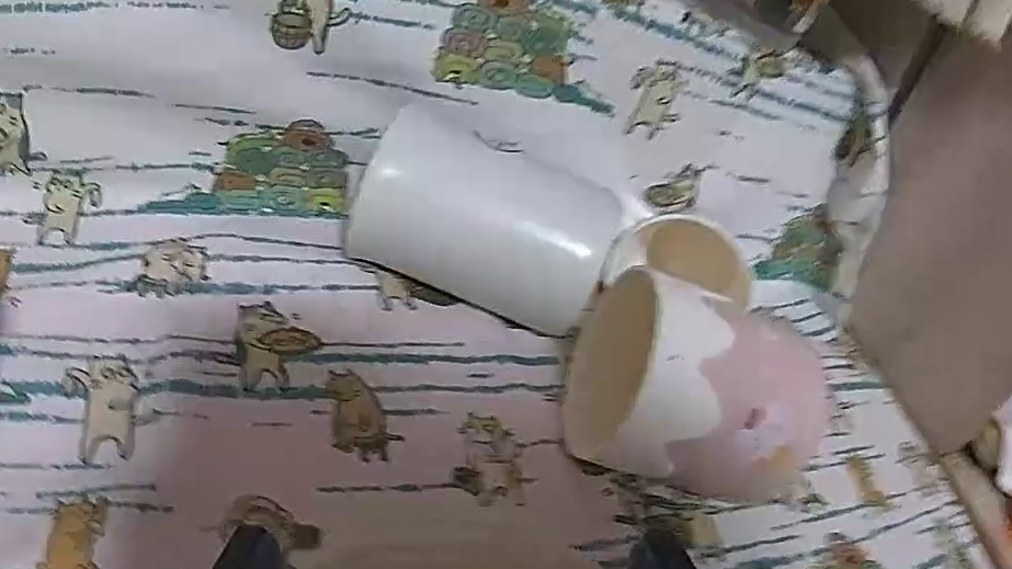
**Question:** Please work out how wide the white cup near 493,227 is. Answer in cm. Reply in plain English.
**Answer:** To grasp the white cup near 493,227, the gripper must open about 7.1 cm.

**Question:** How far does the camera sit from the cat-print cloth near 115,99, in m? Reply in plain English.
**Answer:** The range from the camera to the cat-print cloth near 115,99 is 0.267 m.

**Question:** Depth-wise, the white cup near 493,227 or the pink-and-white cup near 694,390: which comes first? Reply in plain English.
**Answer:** The white cup near 493,227 and the pink-and-white cup near 694,390 differ in depth, and the closer of them is the pink-and-white cup.

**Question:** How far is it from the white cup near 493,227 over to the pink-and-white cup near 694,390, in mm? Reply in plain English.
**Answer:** Measured point to point, the white cup near 493,227 and the pink-and-white cup near 694,390 are 111 mm apart.

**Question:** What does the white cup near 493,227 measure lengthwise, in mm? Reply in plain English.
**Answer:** In the real world, the longest dimension of the white cup near 493,227 is about 110 mm.

